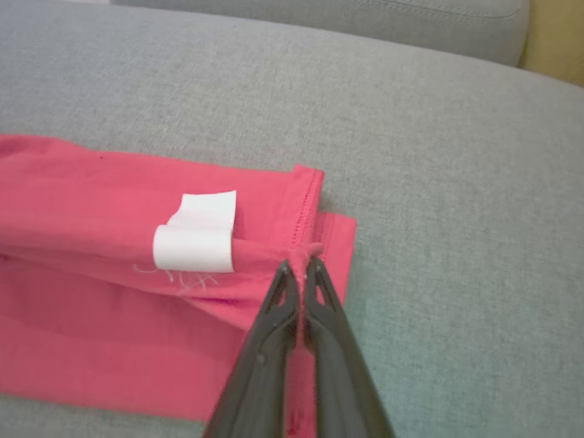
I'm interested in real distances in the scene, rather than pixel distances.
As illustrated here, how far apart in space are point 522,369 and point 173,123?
25.3cm

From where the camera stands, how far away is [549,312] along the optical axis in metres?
0.160

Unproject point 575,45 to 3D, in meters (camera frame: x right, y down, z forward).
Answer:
(0.314, -0.193, 0.325)

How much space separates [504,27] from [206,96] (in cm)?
36.2

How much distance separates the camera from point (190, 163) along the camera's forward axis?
0.554ft

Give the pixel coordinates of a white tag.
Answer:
[196, 233]

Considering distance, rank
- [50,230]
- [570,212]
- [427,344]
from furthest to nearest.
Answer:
[570,212]
[427,344]
[50,230]

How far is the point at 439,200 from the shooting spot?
187 millimetres

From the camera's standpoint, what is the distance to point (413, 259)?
6.67 inches

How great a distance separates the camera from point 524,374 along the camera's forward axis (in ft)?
0.479

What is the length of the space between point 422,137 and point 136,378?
0.222 meters

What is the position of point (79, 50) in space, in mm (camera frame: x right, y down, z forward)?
(-168, -133, 244)

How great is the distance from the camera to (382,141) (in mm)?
206

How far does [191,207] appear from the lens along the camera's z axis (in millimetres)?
139

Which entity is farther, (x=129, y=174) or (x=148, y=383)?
(x=129, y=174)

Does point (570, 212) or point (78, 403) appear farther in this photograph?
point (570, 212)

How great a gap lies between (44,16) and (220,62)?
0.182 m

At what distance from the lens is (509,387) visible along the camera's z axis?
14.3 cm
